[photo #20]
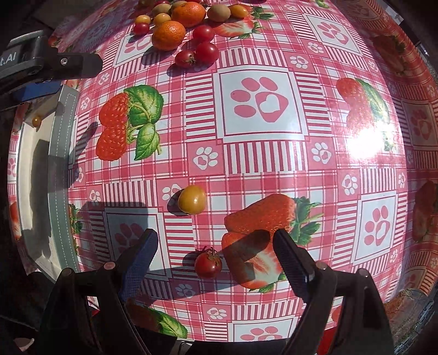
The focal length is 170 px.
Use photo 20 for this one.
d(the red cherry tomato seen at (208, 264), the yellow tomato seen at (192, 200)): 5.0 centimetres
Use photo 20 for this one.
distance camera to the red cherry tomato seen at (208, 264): 11.7 centimetres
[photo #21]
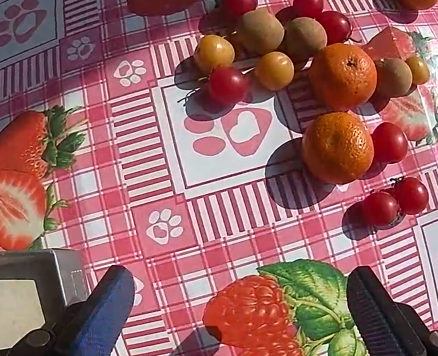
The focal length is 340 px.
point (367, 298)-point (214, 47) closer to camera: Point (367, 298)
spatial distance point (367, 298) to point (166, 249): 11.2 centimetres
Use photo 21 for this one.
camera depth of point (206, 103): 19.2 centimetres
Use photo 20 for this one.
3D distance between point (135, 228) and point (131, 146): 7.8 centimetres
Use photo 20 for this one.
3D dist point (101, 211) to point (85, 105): 14.1 centimetres
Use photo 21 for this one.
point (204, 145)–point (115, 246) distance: 7.5 centimetres
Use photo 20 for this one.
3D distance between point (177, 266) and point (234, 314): 7.9 centimetres
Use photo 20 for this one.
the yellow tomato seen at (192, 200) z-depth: 11.7 centimetres
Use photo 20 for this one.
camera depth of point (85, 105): 15.2 centimetres
